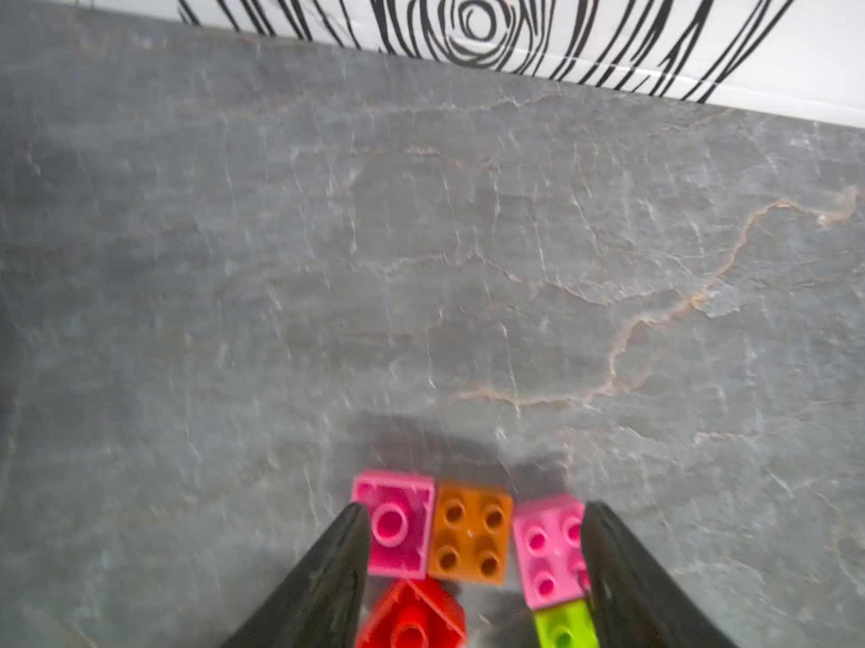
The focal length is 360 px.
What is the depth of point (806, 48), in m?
0.194
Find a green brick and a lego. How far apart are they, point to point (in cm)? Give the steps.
Green brick: at (562, 624), depth ≈ 14.7 cm
Lego: at (468, 554), depth ≈ 14.9 cm
Gap across the image ≈ 4.6 cm
Depth gap = 14.9 - 14.7 = 0.2 cm
Distance = √(gap across the image² + depth gap²) = √(4.6² + 0.2²) = 4.6 cm
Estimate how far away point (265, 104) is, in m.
0.199
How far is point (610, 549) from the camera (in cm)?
7.9
